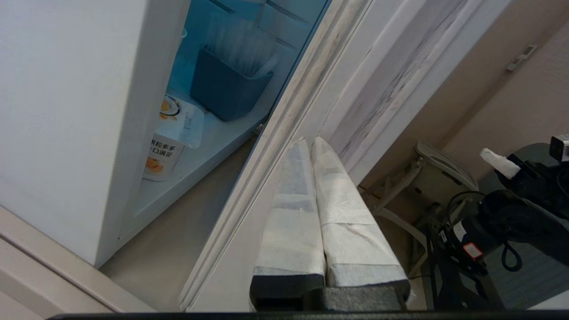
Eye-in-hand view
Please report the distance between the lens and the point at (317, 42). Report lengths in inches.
5.3 in.
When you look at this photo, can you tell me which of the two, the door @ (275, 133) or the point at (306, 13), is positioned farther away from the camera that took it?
The point at (306, 13).
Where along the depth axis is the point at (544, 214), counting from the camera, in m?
0.560 m.
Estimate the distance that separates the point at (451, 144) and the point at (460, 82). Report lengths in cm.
33.8 cm.
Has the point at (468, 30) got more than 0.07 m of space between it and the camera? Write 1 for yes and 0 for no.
1
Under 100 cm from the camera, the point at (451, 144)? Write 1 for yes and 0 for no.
0
